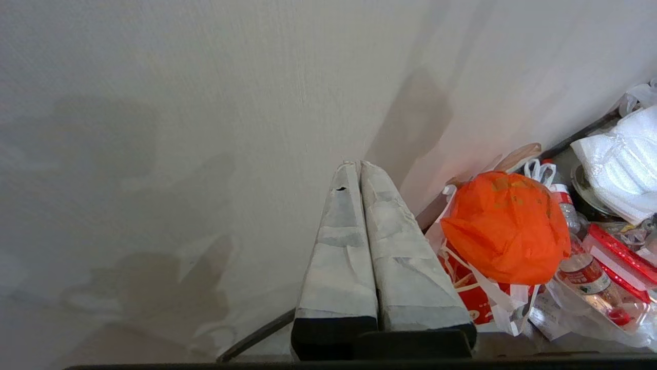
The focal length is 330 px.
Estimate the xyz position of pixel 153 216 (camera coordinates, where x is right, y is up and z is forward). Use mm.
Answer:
(-145, -21, 279)

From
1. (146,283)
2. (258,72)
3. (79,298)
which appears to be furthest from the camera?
(146,283)

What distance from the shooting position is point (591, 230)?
0.764 meters

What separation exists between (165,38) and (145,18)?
0.014 metres

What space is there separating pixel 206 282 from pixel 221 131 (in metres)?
0.237

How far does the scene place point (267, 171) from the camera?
1.031 ft

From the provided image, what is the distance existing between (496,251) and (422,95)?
0.277 meters

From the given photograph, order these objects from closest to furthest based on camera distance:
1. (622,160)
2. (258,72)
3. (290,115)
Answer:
(258,72) → (290,115) → (622,160)

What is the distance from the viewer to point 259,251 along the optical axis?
0.425 meters

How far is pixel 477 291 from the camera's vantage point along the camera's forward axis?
611 mm

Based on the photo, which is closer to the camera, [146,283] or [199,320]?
[146,283]

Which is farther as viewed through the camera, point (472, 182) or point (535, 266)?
point (472, 182)

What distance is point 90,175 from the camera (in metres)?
0.220

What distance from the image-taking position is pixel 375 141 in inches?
14.76

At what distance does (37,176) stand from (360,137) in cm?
26.1

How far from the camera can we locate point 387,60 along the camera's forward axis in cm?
28.5

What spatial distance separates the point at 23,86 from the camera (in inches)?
6.48

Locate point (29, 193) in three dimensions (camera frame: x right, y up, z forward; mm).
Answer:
(-185, -1, 208)

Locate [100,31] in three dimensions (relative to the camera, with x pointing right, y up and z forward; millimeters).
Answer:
(-109, 76, 160)

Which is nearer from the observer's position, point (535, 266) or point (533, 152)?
point (535, 266)

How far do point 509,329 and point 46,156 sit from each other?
68.4 cm

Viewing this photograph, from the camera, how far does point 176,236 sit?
313 millimetres

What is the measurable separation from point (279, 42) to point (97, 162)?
0.141 m
